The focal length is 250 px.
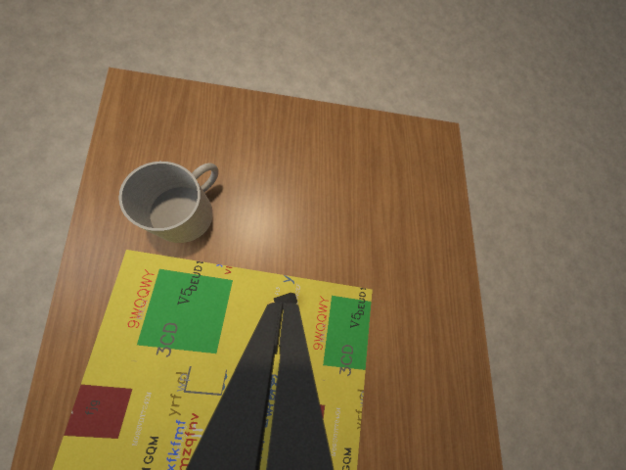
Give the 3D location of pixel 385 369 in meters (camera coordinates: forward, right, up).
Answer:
(0.387, 0.115, -0.212)

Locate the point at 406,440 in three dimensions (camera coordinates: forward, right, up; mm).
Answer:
(370, 141, -309)

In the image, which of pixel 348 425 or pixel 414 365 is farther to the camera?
pixel 414 365

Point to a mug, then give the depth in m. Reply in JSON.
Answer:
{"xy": [168, 200], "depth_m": 0.376}

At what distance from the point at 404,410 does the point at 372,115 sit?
520 mm

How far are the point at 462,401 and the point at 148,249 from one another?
54.5cm

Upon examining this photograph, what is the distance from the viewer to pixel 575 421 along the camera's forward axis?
1.208m

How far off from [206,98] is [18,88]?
4.280 ft

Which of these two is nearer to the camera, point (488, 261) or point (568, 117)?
point (488, 261)

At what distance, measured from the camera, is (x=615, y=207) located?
1579mm

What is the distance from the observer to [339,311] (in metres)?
0.390

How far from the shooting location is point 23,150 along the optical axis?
100.5 centimetres

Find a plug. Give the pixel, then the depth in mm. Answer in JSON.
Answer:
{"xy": [286, 298], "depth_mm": 370}

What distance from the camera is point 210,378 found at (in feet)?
1.108

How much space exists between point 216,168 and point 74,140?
1.164 meters

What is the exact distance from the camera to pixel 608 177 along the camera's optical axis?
1625 millimetres

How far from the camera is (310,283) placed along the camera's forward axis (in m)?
0.391

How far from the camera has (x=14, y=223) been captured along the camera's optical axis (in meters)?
0.944

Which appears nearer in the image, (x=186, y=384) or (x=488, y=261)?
(x=186, y=384)
